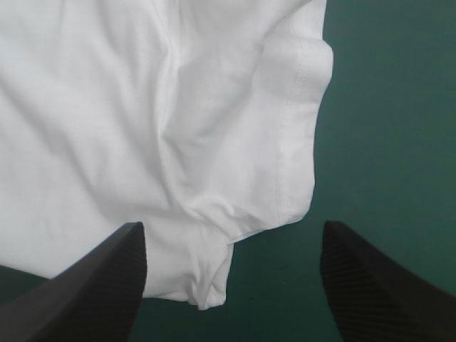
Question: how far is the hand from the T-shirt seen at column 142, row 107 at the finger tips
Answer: Looks like 0.138 m.

